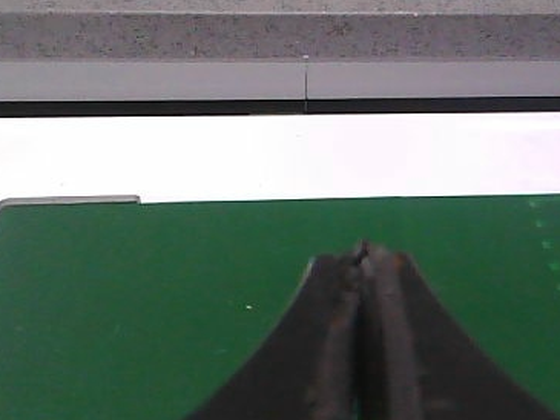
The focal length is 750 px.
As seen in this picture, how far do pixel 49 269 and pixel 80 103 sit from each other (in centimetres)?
23.3

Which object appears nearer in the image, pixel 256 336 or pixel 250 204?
pixel 256 336

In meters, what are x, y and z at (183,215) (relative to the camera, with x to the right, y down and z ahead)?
(-0.053, 0.003, 0.430)

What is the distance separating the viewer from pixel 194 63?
57.3 cm

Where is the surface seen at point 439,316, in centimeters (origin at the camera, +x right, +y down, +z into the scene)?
(1.9, 1.3, 9.1)

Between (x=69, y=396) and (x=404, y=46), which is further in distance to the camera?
(x=404, y=46)

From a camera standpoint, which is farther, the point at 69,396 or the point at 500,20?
the point at 500,20

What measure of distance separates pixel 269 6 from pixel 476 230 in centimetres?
23.1

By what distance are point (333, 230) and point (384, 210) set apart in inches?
1.29

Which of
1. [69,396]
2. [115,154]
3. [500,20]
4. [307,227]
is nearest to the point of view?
[69,396]

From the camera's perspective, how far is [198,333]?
0.38 meters

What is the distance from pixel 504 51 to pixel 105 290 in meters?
0.34

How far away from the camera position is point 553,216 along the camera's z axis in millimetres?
417

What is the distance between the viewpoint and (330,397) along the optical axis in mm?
77

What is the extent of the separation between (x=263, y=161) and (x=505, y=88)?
0.671 ft

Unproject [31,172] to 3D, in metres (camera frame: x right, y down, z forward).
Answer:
(-0.176, -0.028, 0.561)

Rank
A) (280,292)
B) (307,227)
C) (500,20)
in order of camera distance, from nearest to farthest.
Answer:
(280,292) < (307,227) < (500,20)

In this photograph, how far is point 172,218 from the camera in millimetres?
430

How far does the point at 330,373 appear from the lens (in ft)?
0.27

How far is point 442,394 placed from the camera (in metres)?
0.07

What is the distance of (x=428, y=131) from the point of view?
1.898ft

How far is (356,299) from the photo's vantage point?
102 mm

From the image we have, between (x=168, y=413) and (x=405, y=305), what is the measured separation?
0.27 m
